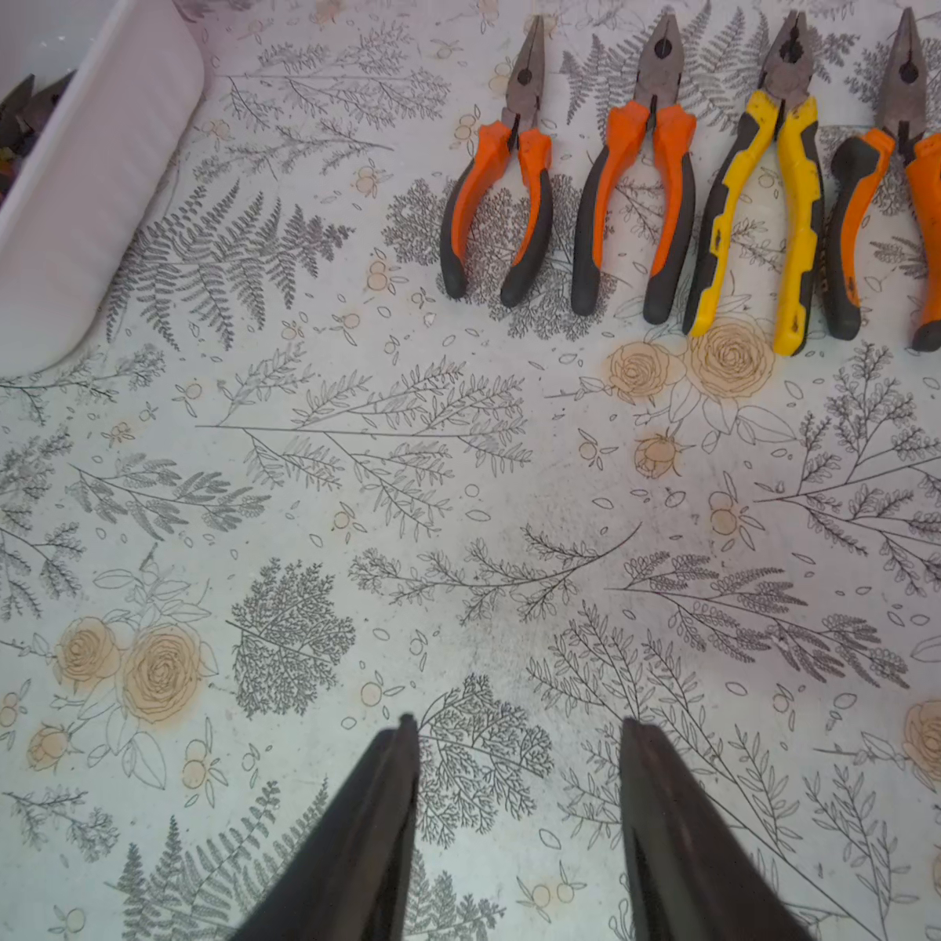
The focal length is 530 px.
What distance along the pointing axis separates the jaws from the orange-handled pliers at (515,132)?
=> 25.9 centimetres.
Does the ray from the fingers go within 5 centimetres of the orange-handled pliers at (515,132)? Yes or no?
=> No.
